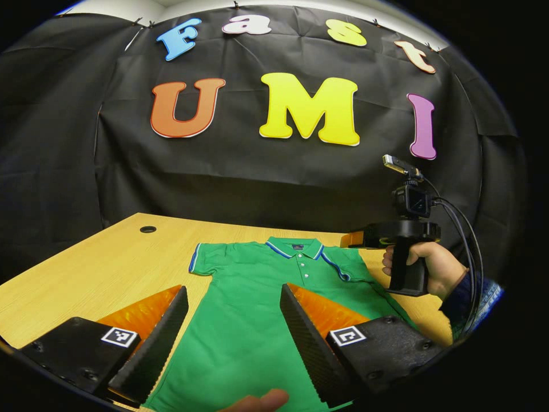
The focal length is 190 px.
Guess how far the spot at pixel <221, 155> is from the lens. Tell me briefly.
The depth of the spot at pixel <221, 155> is 23.5in.
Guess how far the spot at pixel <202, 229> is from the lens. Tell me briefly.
The depth of the spot at pixel <202, 229> is 21.7in.
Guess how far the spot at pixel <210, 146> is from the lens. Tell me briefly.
The depth of the spot at pixel <210, 146> is 23.2in.
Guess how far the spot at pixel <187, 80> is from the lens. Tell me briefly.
The depth of the spot at pixel <187, 80> is 20.5in.
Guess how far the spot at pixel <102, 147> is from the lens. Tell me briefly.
The depth of the spot at pixel <102, 147> is 19.5in.
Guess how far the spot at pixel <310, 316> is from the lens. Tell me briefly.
The depth of the spot at pixel <310, 316> is 3.9in.
